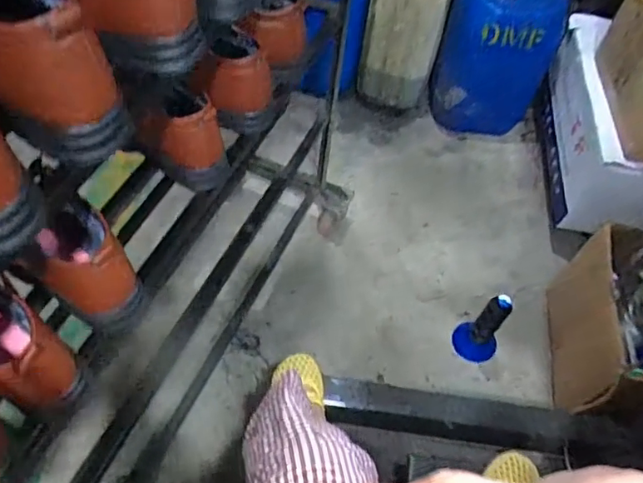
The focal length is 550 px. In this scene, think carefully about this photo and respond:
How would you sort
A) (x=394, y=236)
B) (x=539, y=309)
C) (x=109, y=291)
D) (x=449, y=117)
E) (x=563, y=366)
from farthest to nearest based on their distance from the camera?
(x=449, y=117), (x=394, y=236), (x=539, y=309), (x=563, y=366), (x=109, y=291)

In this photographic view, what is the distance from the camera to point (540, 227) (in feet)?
5.30

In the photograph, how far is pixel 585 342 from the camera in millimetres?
1154

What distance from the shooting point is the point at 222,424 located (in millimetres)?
1165

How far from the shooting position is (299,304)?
1367 mm

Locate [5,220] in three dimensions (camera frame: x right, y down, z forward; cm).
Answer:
(-24.0, -1.6, 41.2)

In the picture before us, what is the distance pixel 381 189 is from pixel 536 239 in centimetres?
46.3

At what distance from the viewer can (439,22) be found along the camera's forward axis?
156.9 centimetres

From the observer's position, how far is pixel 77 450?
1106 millimetres

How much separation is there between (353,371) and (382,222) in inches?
19.35

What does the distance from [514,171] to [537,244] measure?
25.1cm

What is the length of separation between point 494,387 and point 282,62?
868 millimetres

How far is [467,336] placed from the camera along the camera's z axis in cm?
132.6

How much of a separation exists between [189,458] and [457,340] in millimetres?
683

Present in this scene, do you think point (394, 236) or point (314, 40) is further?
point (394, 236)

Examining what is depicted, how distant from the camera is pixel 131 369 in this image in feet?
3.95

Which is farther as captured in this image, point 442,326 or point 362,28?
point 362,28

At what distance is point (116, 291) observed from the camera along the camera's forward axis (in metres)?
0.61

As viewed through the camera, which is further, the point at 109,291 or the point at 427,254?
the point at 427,254

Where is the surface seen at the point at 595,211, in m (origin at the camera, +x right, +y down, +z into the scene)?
(0.641, -0.065, 1.350)

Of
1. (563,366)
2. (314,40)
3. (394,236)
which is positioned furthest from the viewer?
(394,236)

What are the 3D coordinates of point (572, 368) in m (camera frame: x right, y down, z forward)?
(0.542, 0.277, 1.207)

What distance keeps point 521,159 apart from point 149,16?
1419 millimetres
